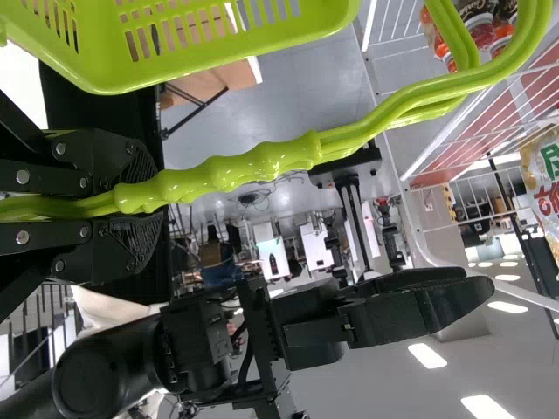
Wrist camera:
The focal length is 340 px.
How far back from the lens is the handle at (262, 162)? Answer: About 0.142 metres.
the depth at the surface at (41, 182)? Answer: About 0.133 metres.
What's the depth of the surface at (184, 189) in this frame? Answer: About 0.145 metres.
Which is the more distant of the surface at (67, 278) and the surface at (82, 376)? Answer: The surface at (82, 376).
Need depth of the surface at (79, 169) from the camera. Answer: About 0.151 metres.
